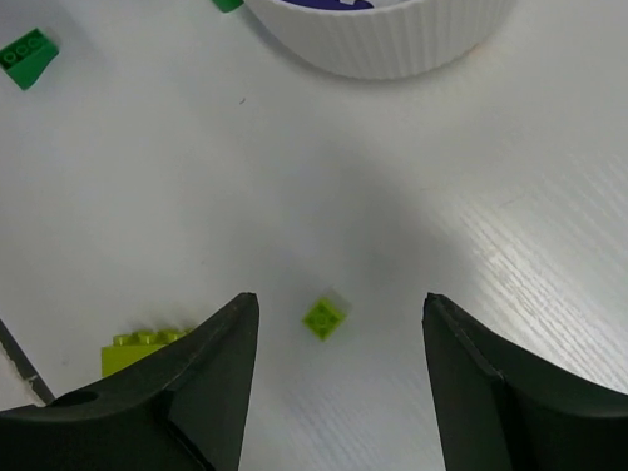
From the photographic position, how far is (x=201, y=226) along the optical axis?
0.283 m

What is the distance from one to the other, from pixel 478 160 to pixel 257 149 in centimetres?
11.9

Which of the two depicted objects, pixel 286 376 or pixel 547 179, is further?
pixel 286 376

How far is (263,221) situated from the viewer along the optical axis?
27.3cm

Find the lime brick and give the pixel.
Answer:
(141, 350)

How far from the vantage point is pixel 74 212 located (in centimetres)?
30.3

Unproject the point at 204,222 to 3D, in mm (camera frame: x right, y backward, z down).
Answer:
(-61, -282, -7)

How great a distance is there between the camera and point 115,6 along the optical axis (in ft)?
0.993

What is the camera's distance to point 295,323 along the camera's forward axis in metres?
0.267

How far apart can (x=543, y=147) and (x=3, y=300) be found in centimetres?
32.5

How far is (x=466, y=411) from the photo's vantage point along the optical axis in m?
0.095

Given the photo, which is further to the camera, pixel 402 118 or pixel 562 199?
pixel 402 118

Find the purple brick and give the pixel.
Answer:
(314,0)

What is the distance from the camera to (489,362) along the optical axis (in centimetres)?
8.9

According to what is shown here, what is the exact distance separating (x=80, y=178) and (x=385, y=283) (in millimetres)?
192

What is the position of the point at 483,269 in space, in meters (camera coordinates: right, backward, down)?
(0.085, -0.243, 0.017)

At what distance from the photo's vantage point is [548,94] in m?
0.238

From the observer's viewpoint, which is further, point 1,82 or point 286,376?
point 1,82
